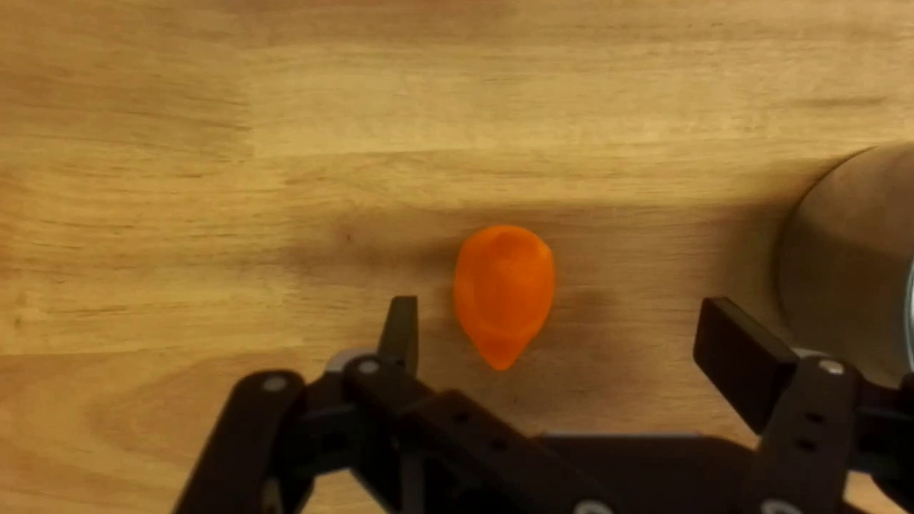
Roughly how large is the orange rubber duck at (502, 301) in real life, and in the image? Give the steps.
Actual size: about 5.3 cm
Endpoints: (495, 369), (510, 225)
Size in the image = sqrt((510 - 495)^2 + (369 - 225)^2) = 145 px
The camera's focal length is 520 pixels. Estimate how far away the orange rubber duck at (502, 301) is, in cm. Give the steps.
Distance = focal length * actual size / size in the image = 520 * 5.3 / 145 = 19.0 cm
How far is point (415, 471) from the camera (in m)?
0.097
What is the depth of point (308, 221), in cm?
20.2
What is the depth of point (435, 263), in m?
0.202
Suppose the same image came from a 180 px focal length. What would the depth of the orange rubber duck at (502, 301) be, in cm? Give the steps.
Distance = focal length * actual size / size in the image = 180 * 5.3 / 145 = 6.6 cm
